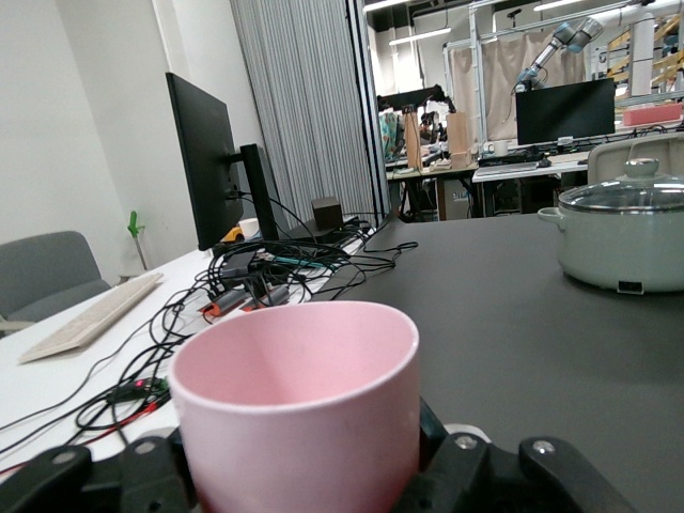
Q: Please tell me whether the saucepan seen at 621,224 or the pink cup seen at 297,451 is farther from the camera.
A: The saucepan, it's more distant.
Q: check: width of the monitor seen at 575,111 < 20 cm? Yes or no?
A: no
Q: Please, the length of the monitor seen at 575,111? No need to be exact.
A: Best guess, 56 cm.
